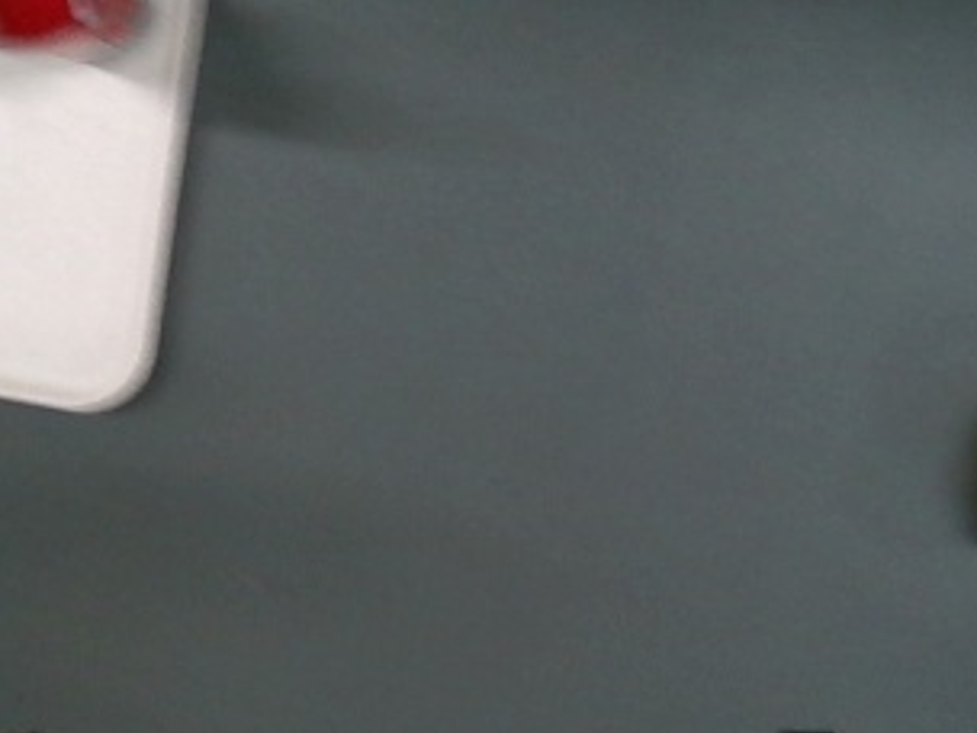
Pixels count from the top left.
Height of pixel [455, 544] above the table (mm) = 0
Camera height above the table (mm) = 564
